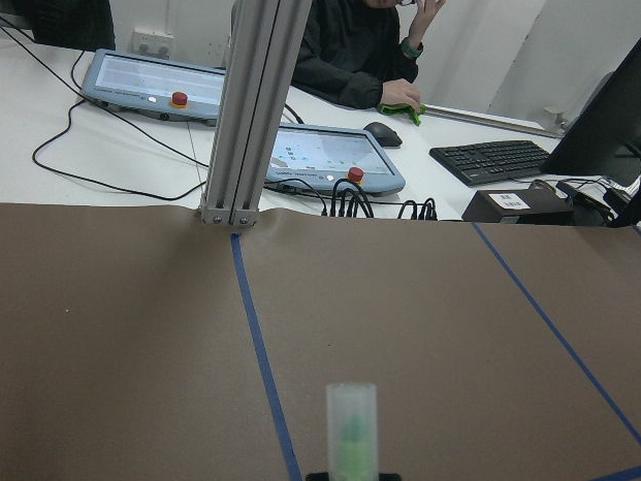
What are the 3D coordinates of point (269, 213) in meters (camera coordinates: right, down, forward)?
(-0.066, -0.036, 0.630)

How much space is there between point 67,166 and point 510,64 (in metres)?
1.98

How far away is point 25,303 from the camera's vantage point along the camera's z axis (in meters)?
0.43

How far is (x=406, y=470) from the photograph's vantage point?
1.365ft

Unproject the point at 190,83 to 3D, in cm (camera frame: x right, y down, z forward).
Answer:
(-27.9, -33.8, 103.0)

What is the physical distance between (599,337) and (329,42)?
1.03 metres

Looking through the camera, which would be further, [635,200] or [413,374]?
[635,200]

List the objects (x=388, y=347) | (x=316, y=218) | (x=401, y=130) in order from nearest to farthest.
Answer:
(x=388, y=347), (x=316, y=218), (x=401, y=130)

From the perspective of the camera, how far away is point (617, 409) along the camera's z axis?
548 millimetres

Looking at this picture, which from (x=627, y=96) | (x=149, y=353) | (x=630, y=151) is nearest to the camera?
(x=149, y=353)

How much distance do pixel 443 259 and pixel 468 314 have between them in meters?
0.10

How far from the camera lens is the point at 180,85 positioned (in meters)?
1.01

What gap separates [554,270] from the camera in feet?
2.41

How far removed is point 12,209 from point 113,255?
0.12 m

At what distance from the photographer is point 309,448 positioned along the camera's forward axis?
0.41m

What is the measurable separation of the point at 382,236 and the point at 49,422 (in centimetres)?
44.9

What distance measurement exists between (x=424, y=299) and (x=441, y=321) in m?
0.04

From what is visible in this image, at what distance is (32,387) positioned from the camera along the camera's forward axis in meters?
0.38

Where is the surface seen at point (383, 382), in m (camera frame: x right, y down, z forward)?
(0.063, 0.143, 0.481)

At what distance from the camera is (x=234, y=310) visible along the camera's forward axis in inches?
19.48

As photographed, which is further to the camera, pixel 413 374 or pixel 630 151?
pixel 630 151

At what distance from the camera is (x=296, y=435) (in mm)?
412

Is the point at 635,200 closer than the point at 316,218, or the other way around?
the point at 316,218
